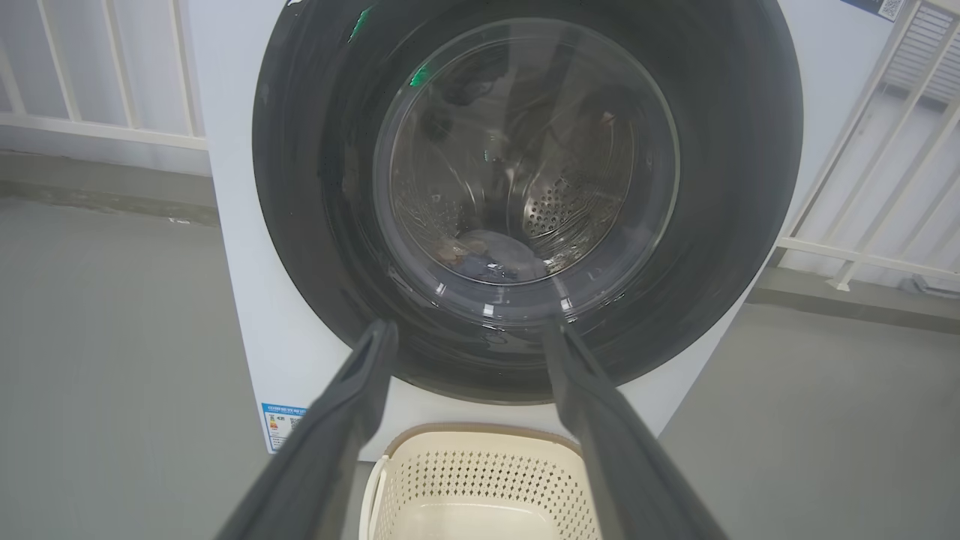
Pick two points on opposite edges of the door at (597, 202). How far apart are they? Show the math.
Physical span ~ 44.1 cm
Edge pixels: (259, 202), (788, 202)
Apparent span = 788 - 259 = 529 px
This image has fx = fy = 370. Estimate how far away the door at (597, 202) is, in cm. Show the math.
Distance = focal length * physical span / apparent span = 370 * 44.1 / 529 = 30.8 cm
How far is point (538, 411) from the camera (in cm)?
48.2
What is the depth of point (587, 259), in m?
0.409
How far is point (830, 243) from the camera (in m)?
1.059
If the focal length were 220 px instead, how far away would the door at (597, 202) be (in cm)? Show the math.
Distance = focal length * physical span / apparent span = 220 * 44.1 / 529 = 18.3 cm
